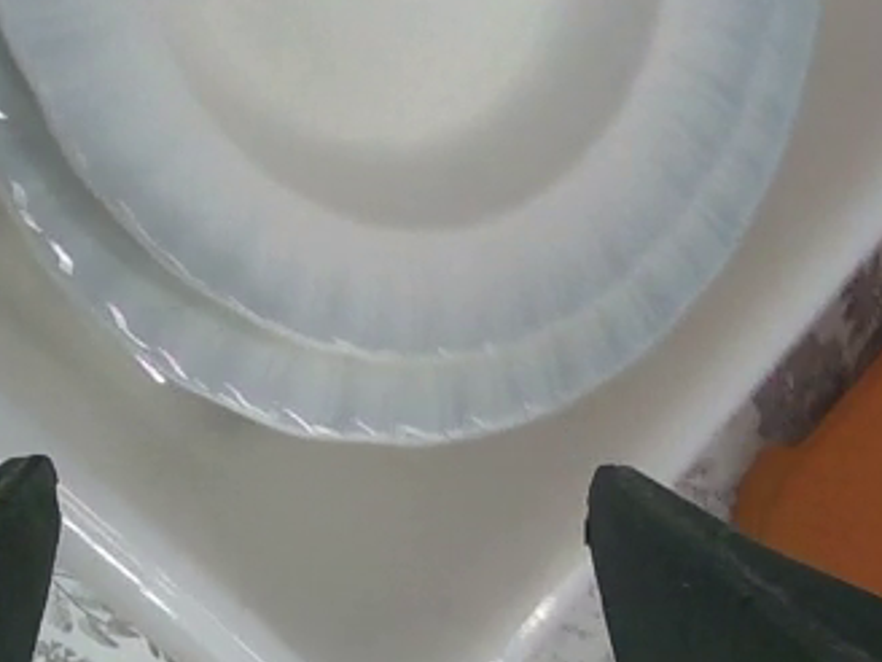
**Question:** Compute the distance along the gripper's forward axis from the finger tips to the white plate @ x=410, y=12. (Unit: cm) Number only.
**Answer:** 11.7

**Question:** am i left of the white plate @ x=410, y=12
Write 1 for yes and 0 for no.
**Answer:** 1

